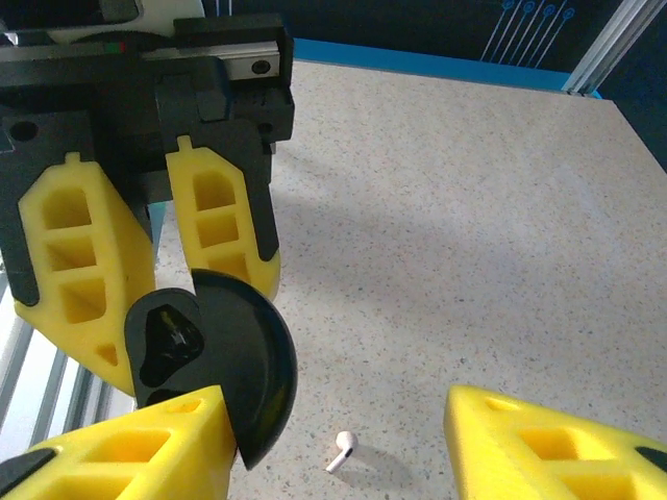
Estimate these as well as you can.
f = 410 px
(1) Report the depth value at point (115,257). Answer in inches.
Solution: 4.1
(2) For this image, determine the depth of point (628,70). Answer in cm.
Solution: 69.1
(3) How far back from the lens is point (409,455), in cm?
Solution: 32.2
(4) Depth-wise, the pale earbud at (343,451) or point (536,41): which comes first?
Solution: pale earbud at (343,451)
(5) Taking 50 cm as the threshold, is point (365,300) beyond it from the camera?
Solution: no
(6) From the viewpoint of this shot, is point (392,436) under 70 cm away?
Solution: yes
